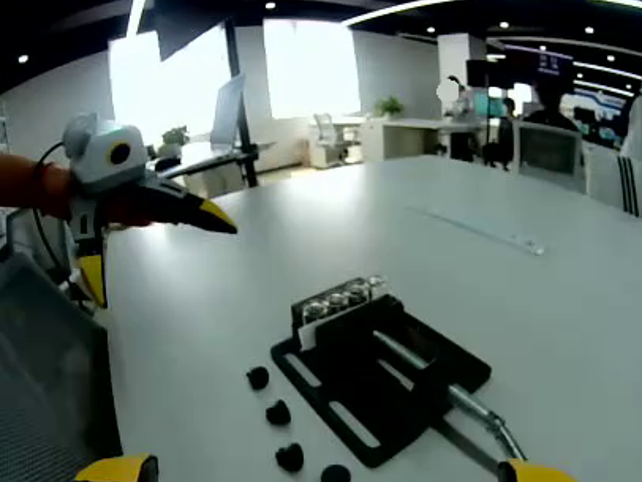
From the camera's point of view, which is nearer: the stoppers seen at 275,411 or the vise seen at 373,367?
stoppers
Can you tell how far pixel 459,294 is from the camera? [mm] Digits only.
371
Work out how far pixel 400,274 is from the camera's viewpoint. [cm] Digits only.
42.4
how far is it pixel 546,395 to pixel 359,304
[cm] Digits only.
18.7
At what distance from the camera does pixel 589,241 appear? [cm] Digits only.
50.0
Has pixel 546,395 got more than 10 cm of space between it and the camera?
yes
